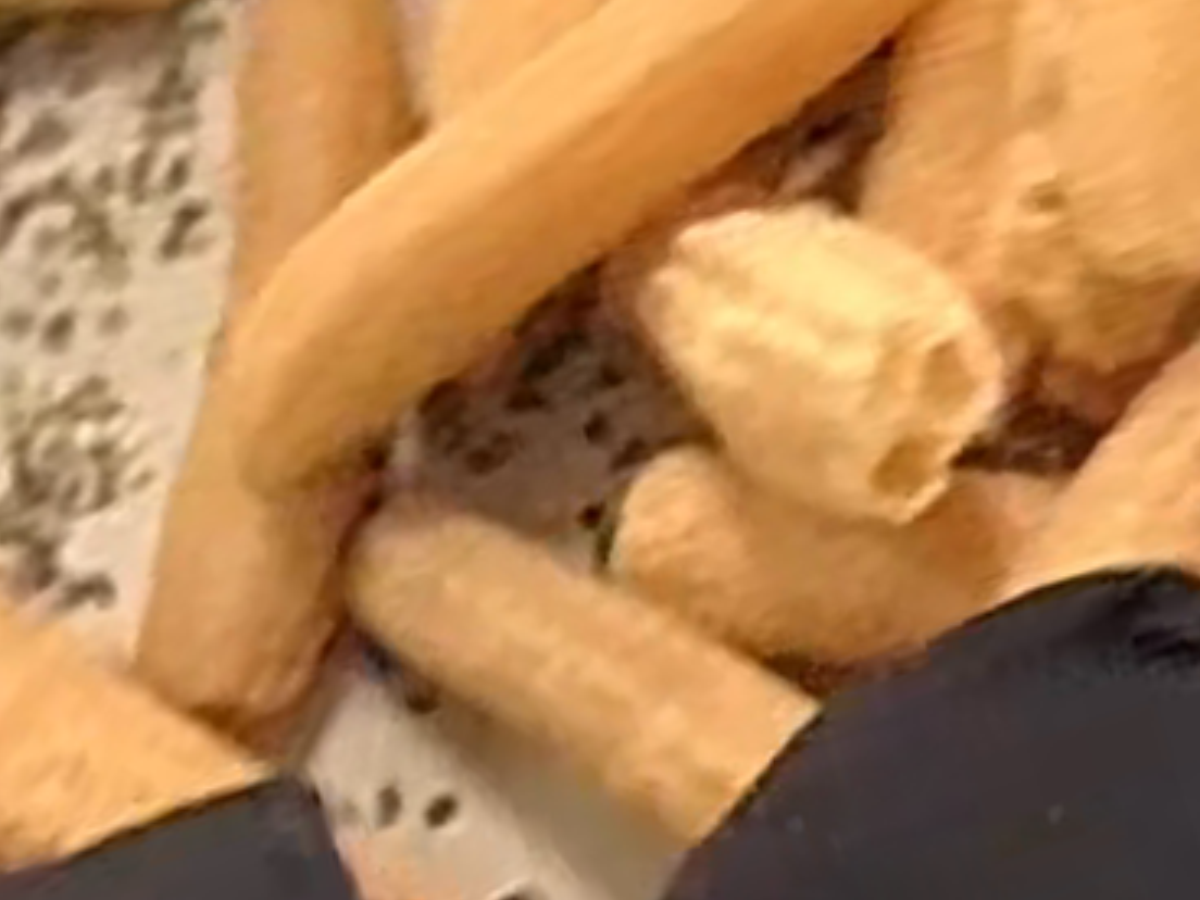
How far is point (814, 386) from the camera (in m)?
0.70
